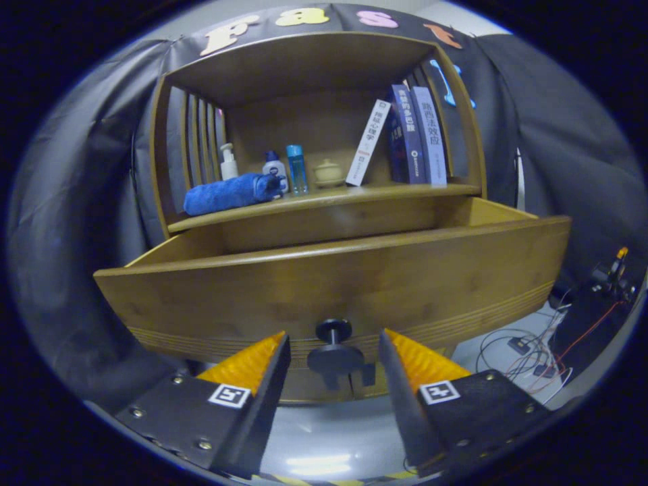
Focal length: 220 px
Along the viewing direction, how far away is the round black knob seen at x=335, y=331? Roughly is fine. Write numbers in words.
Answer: One hundred fifty millimetres.
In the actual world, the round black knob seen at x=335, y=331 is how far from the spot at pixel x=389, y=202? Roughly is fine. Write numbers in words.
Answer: Three hundred fifty-six millimetres.
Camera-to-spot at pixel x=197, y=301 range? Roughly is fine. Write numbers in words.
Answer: One hundred fifty-two millimetres.
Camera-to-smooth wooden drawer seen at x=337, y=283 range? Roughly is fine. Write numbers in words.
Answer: One hundred forty-four millimetres.
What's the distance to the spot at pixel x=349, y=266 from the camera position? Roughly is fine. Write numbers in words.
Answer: One hundred thirty-nine millimetres.
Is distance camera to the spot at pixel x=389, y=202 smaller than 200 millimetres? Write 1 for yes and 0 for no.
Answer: 0
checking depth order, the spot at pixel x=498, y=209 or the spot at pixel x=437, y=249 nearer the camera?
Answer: The spot at pixel x=437, y=249.
